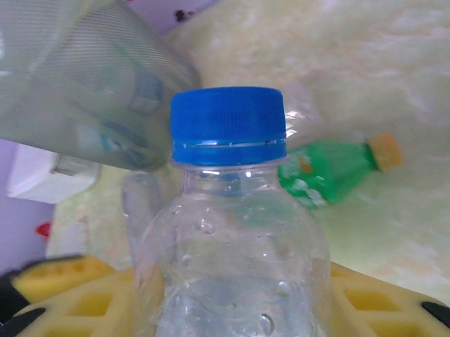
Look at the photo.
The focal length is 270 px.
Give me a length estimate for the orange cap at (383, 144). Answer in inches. 1.1
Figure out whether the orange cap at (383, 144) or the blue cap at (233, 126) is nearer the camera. blue cap
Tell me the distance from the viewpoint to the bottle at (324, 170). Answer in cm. 22.7
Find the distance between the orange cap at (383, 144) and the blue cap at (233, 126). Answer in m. 0.197
